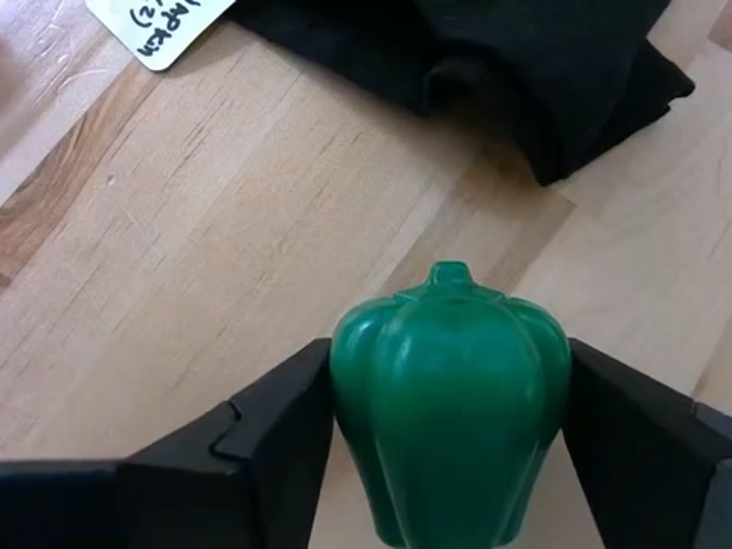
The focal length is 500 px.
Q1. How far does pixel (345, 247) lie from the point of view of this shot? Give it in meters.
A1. 0.131 meters

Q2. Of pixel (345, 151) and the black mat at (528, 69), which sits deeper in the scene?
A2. pixel (345, 151)

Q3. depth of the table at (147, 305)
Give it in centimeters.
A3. 13.2 centimeters

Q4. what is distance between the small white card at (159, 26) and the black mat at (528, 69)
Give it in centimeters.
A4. 10.3 centimeters

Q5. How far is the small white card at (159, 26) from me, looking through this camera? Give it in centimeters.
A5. 14.2 centimeters

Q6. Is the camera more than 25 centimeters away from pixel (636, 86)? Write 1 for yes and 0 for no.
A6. 0

